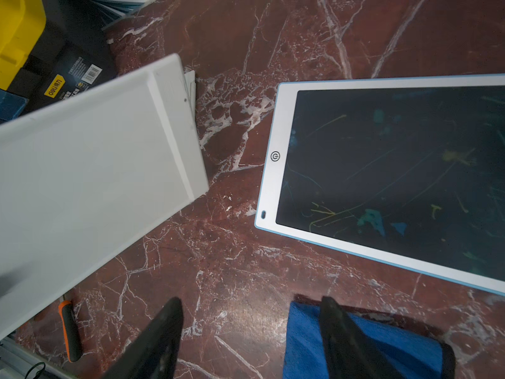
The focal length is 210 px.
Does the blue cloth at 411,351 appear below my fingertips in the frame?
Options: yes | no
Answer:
yes
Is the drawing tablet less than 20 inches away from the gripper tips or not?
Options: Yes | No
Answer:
Yes
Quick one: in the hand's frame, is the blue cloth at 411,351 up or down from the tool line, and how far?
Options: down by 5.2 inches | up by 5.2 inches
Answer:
down by 5.2 inches
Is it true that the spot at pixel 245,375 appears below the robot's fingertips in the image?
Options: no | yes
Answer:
yes
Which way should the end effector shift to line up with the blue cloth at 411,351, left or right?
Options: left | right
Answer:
right
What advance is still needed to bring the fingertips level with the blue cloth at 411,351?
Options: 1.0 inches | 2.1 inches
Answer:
2.1 inches
